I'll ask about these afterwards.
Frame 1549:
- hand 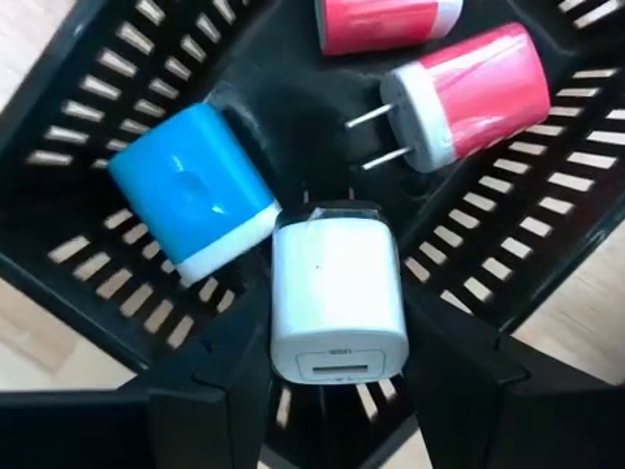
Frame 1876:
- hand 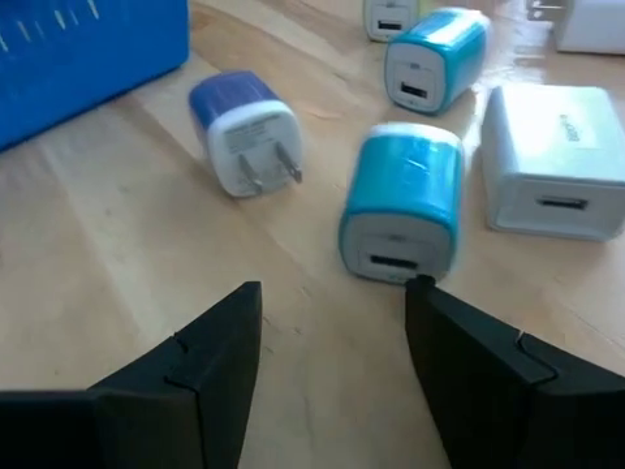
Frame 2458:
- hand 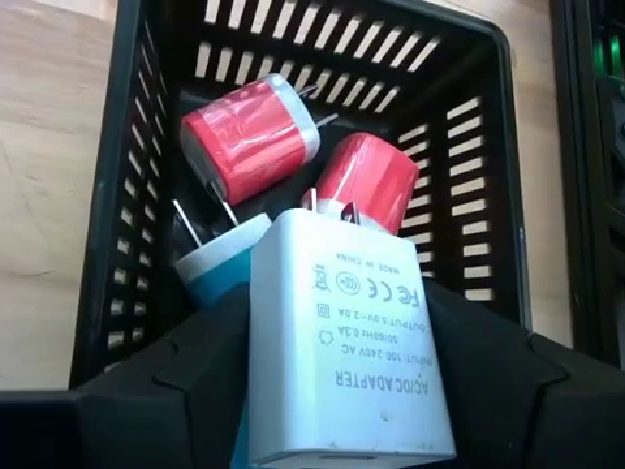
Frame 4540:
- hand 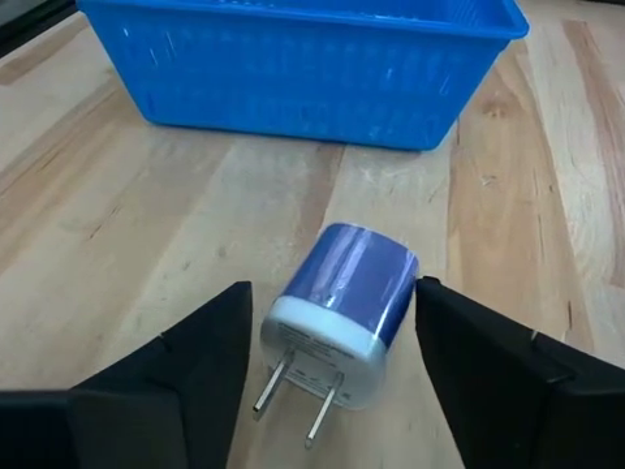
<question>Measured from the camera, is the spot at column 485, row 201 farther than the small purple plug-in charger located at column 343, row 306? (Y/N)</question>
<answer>Y</answer>
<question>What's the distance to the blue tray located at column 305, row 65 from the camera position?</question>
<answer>14.7 cm</answer>
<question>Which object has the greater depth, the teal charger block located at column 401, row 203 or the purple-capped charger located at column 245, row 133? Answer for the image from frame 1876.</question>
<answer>the purple-capped charger</answer>
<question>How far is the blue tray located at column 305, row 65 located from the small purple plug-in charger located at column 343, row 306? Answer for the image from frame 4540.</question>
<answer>9.2 cm</answer>
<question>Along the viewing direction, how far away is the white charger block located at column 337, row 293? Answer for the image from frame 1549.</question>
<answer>9.0 cm</answer>
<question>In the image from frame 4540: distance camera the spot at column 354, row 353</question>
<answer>8.9 cm</answer>
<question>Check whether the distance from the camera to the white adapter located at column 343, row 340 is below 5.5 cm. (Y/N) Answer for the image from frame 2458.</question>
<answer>N</answer>
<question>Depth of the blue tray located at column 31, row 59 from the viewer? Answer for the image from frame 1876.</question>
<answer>16.0 cm</answer>
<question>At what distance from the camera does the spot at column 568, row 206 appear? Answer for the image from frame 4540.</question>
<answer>16.5 cm</answer>
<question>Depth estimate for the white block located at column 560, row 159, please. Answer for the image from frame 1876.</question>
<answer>11.6 cm</answer>
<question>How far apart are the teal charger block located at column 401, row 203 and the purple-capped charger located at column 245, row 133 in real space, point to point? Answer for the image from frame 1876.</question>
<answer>5.6 cm</answer>
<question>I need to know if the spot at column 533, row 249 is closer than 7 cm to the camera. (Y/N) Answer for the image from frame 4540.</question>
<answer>N</answer>
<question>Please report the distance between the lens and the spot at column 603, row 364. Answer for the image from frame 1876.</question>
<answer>10.1 cm</answer>
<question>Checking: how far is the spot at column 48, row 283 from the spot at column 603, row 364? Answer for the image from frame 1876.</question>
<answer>15.2 cm</answer>
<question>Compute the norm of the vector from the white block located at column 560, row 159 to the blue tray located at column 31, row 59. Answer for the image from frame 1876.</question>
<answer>18.7 cm</answer>
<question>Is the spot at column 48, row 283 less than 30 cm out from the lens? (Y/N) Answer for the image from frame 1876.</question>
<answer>Y</answer>
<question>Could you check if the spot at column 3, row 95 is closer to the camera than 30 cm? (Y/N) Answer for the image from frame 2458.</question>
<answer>Y</answer>
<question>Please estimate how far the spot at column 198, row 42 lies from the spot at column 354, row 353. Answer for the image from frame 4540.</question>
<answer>11.6 cm</answer>
